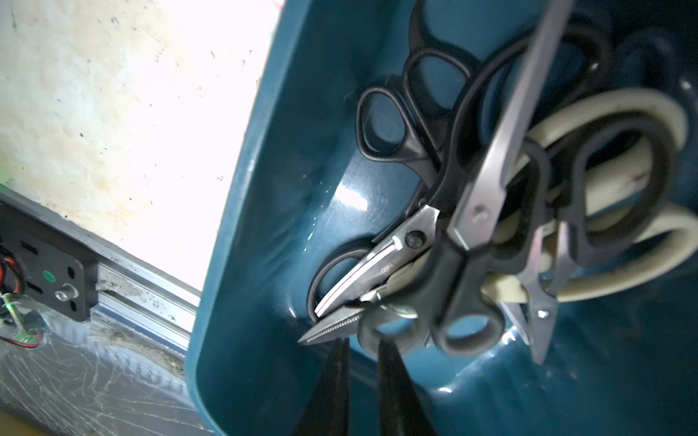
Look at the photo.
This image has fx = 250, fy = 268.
how much up/down does the arm need to go, in the gripper frame, to face the storage box at 264,263 straight on
[inches]
-> up by 0.8 inches
What's the horizontal offset of the storage box at 264,263 from the tool tip in this view?
(A) left by 1.6 inches (B) right by 1.6 inches
-> A
If we only count the gripper's forward direction, how far is the storage box at 264,263 from the fingertips?
(A) 1.1 inches (B) 0.6 inches
-> A
